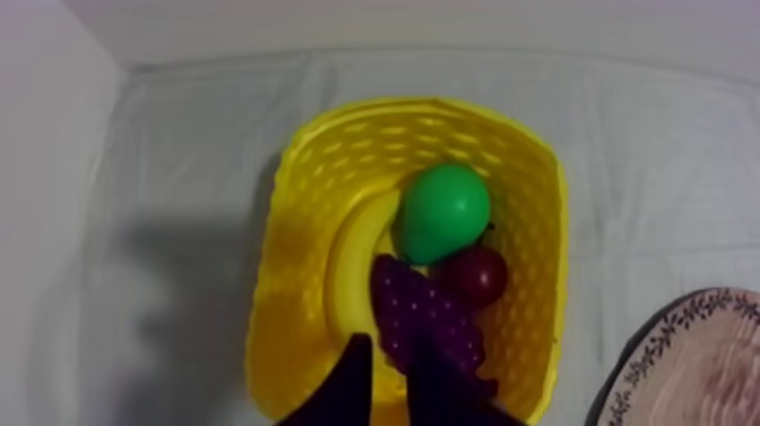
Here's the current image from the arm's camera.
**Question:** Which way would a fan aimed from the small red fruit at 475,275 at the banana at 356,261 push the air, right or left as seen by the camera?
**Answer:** left

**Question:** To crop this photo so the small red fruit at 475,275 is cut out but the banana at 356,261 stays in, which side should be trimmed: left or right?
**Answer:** right

